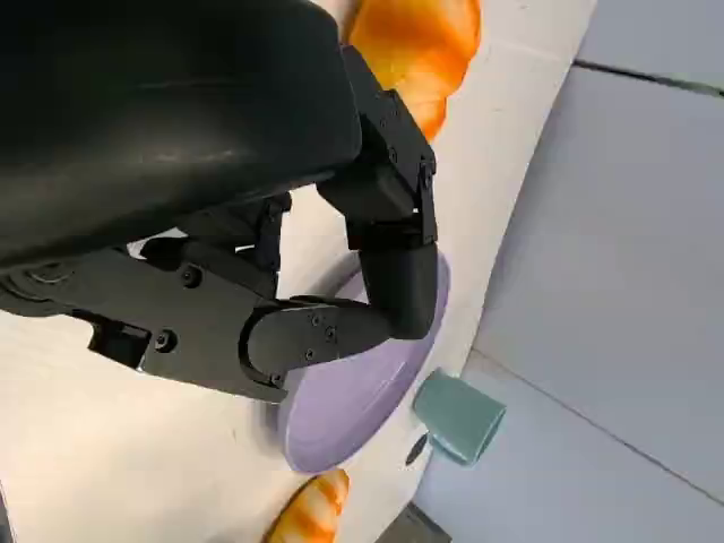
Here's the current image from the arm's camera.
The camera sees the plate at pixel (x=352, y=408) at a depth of 16 inches.
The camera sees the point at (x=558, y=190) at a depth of 20 inches.
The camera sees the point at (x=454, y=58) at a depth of 8 inches.
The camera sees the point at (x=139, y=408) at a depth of 8 inches.
